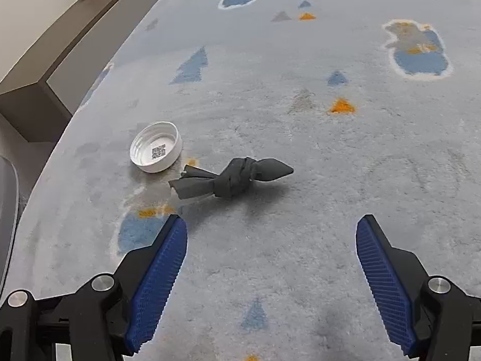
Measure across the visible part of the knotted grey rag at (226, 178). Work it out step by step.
Physical span ≈ 6.9 cm
Edge pixels: (171, 187), (293, 169)
Apparent span = √((293 − 171)² + (187 − 169)²) = 123 px
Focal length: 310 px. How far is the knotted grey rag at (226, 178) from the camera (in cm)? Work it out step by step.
Distance = focal length × physical span ÷ apparent span = 310 × 6.9 ÷ 123 = 17.4 cm
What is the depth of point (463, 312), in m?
0.061
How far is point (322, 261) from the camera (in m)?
0.151
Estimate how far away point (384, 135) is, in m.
0.189
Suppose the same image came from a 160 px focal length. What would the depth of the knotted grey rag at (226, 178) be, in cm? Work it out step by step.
Distance = focal length × physical span ÷ apparent span = 160 × 6.9 ÷ 123 = 9.0 cm
